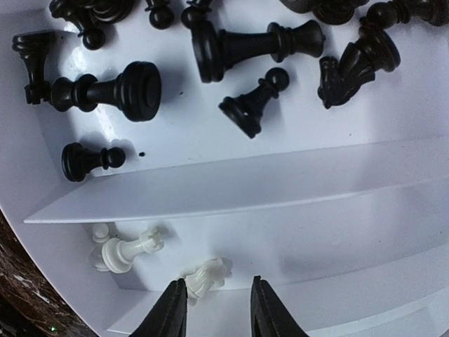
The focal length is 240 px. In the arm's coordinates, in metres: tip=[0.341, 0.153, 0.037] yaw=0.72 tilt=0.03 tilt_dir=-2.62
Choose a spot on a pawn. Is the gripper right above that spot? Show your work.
Pawn: at (243, 110)
Where the gripper would land: (220, 260)
Gap right in the image ≈ 0.008 m
Gap up in the image ≈ 0.071 m
Image right, in the arm's axes = (cos(yaw), sin(yaw)) = (cos(0.72), sin(0.72)) = (0.752, 0.659)
Image up, in the arm's axes = (-sin(yaw), cos(yaw)) = (-0.659, 0.752)
Move = gap right × image right + gap up × image up = 0.008 × (0.752, 0.659) + 0.071 × (-0.659, 0.752) = (-0.041, 0.059) m
Target = tip + move = (0.341, 0.153) + (-0.041, 0.059) = (0.300, 0.212) m
Length of the move = √((-0.041)² + 0.059²) = 0.072 m
Lined up (within 0.02 m)? 0.072 ≥ 0.02, so no
